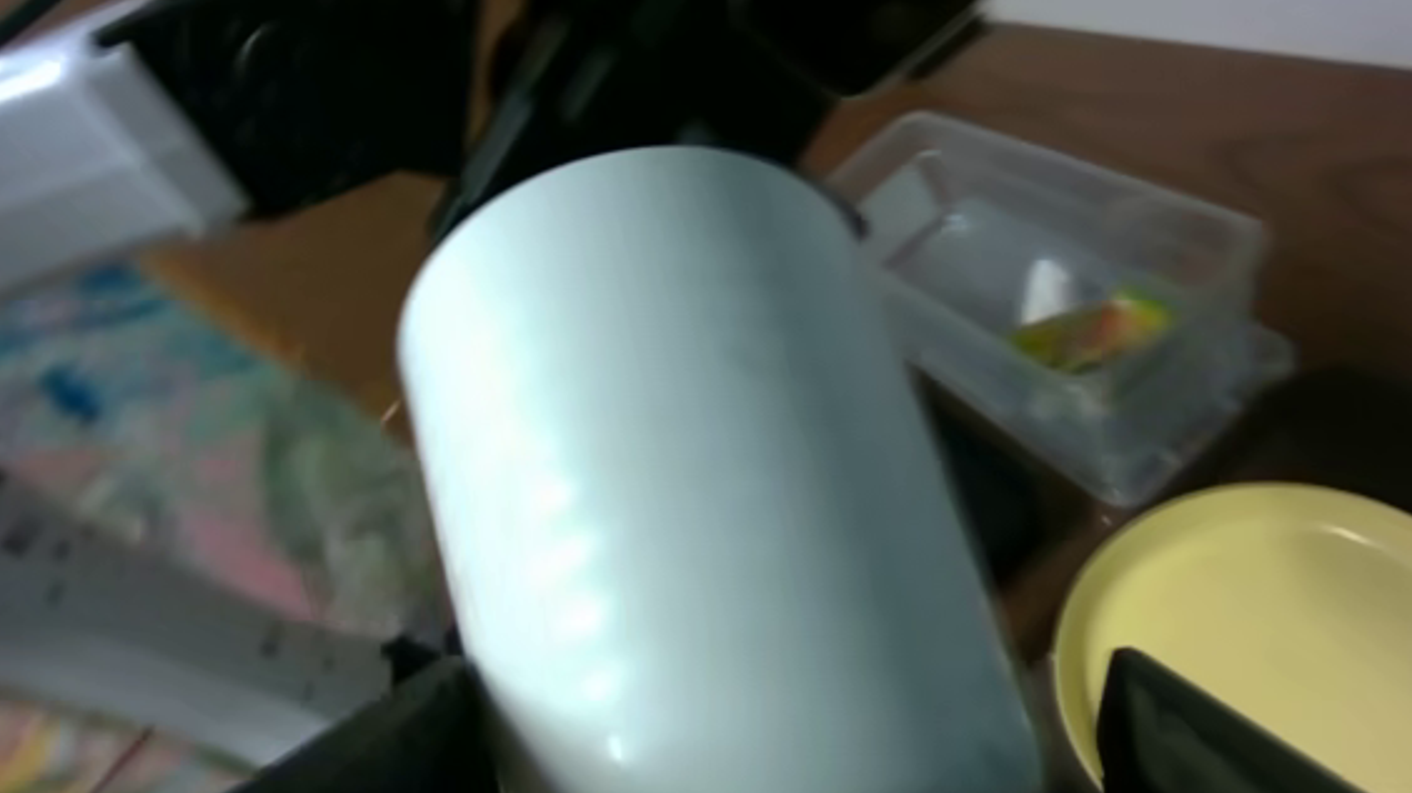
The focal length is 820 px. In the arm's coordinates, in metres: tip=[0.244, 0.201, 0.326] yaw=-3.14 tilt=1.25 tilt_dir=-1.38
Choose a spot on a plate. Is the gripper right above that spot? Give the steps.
Plate: pixel (1308, 601)
Where the gripper would land: (771, 724)
Gap right in the image ≈ 0.096 m
Gap up in the image ≈ 0.164 m
Image right, in the arm's axes = (cos(yaw), sin(yaw)) = (cos(-3.14), sin(-3.14)) = (-1.000, -0.002)
Image up, in the arm's axes = (-sin(yaw), cos(yaw)) = (0.002, -1.000)
Move = gap right × image right + gap up × image up = 0.096 × (-1.000, -0.002) + 0.164 × (0.002, -1.000) = (-0.096, -0.164) m
Target = tip + move = (0.244, 0.201) + (-0.096, -0.164) = (0.148, 0.037) m
Distance to move = √((-0.096)² + (-0.164)²) = 0.190 m
Lined up (within 0.02 m)? 0.190 ≥ 0.02, so no
